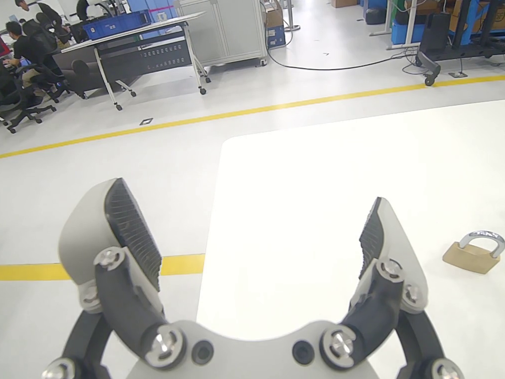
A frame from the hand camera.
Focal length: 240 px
> Test: the small brass padlock near (466, 256) width greater than 0.02 m?
Yep
> Estimate depth: the silver shackle near (470, 236). Answer in m. Tell me briefly.
Roughly 0.235 m.
> Distance from the silver shackle near (470, 236) to the small brass padlock near (466, 256)? Answer in m. Tell me briefly.
That's roughly 0.032 m.
> Depth reading at the small brass padlock near (466, 256)? Answer in m. Tell me briefly.
0.251 m.
